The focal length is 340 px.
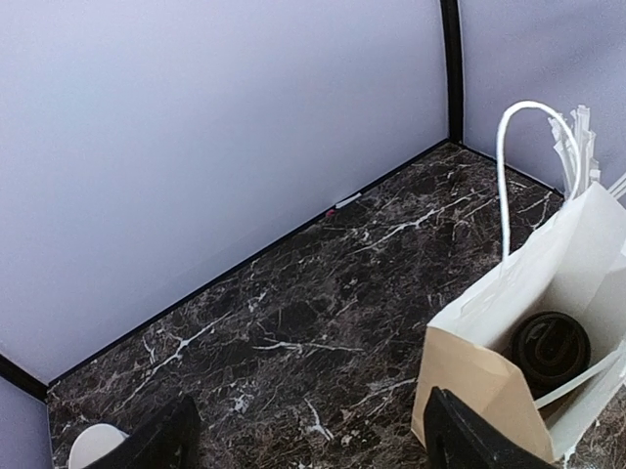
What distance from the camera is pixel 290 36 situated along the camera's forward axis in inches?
19.24

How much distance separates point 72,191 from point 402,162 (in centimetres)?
69.3

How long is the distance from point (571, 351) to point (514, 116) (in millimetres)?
602

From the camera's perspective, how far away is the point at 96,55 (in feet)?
1.167

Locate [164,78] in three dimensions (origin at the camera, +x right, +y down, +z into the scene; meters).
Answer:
(-0.205, -0.231, 0.426)

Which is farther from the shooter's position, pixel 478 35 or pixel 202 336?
pixel 478 35

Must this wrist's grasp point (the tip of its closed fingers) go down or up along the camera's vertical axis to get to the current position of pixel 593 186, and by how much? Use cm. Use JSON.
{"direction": "up", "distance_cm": 9.7}

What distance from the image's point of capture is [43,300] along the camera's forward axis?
47.1cm

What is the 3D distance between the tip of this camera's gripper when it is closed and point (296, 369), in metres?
0.390

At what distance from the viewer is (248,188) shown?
1.957 feet

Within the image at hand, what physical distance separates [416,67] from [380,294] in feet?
1.643

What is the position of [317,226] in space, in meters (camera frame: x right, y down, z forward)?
(0.025, -0.019, 0.666)

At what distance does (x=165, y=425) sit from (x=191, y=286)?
1.930 ft

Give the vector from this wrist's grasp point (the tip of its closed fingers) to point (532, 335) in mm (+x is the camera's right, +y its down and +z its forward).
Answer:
(223, 45, 177)

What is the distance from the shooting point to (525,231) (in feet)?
1.704

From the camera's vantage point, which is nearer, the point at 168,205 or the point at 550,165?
the point at 168,205

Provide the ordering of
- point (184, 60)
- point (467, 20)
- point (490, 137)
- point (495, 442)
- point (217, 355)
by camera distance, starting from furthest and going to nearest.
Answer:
point (490, 137) → point (467, 20) → point (217, 355) → point (184, 60) → point (495, 442)

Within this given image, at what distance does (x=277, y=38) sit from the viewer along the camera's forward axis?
0.481 metres

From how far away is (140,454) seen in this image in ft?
0.198

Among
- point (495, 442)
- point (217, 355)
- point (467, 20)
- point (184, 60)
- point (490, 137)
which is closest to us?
point (495, 442)

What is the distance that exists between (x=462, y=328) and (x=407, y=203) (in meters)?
0.467

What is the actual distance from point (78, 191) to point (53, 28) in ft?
0.820

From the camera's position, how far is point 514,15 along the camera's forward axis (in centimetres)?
48.1

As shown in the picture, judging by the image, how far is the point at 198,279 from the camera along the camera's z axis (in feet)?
2.076

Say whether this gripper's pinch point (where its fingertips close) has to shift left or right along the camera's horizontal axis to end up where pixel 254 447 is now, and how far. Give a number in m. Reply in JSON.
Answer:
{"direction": "left", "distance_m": 0.069}

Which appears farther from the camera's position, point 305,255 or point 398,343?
point 305,255

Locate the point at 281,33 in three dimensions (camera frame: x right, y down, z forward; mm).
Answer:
(-38, -330, 479)
